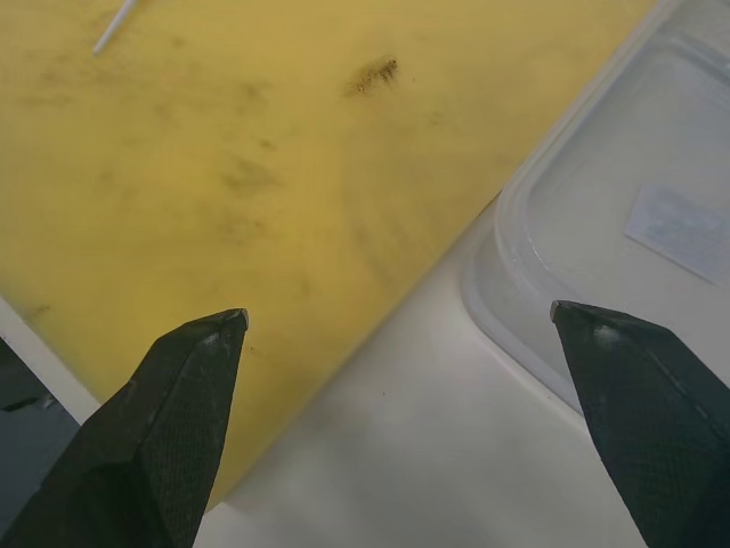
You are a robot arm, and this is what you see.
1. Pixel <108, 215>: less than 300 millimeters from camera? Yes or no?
yes
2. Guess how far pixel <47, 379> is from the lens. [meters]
0.130 meters
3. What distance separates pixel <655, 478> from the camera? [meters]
0.070 meters
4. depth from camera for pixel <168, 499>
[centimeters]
6.3 centimeters
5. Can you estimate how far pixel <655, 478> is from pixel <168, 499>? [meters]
0.075 meters
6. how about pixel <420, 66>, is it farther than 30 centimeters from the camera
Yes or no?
no
